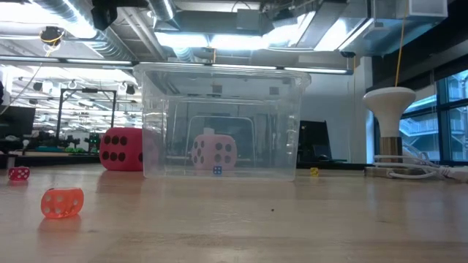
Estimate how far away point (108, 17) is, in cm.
46.7
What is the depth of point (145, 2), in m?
0.42
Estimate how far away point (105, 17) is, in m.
0.46
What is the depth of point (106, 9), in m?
0.42
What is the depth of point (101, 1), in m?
0.42
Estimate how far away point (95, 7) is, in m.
0.43
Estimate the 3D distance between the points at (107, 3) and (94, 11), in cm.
4.2
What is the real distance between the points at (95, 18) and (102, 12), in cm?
2.6
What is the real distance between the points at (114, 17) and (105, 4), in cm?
7.7
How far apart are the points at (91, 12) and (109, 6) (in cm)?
4.0
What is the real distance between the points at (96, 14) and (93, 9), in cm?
1.3
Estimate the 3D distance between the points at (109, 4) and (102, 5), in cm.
1.2
